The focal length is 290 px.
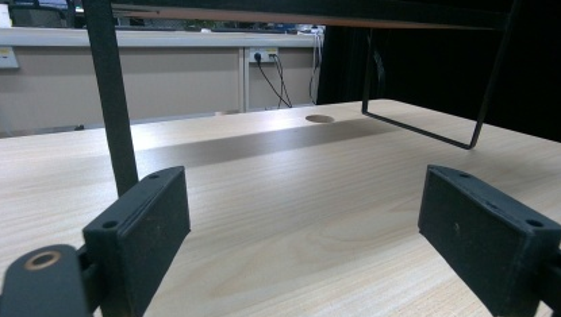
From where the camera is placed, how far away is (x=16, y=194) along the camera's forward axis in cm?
28.0

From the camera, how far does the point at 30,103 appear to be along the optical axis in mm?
1102

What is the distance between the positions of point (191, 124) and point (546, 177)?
1.627 ft

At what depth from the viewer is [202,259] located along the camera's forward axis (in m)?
0.204

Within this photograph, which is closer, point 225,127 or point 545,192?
point 545,192

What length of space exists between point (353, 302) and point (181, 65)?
1.294m

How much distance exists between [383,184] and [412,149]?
142 mm

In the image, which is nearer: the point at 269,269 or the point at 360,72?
the point at 269,269

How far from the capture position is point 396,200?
28.7 centimetres

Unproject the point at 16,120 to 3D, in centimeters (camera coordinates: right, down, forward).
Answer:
(-99.5, -14.3, 110.5)

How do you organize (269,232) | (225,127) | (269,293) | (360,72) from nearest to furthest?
(269,293) < (269,232) < (225,127) < (360,72)

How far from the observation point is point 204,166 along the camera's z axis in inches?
13.56

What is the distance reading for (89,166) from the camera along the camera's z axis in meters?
0.339

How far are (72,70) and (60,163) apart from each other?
1002mm

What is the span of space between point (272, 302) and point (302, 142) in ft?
0.948

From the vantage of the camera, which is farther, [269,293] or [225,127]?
[225,127]

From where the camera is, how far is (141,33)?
3.910 ft

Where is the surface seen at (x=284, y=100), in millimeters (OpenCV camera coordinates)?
(21, -306, 1552)

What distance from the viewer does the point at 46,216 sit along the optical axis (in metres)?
0.247

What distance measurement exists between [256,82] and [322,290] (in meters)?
1.357

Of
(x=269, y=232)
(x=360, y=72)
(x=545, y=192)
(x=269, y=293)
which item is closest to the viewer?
(x=269, y=293)

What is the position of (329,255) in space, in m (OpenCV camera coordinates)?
(0.035, 0.070, 0.212)

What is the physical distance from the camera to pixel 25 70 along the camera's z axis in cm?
106.8
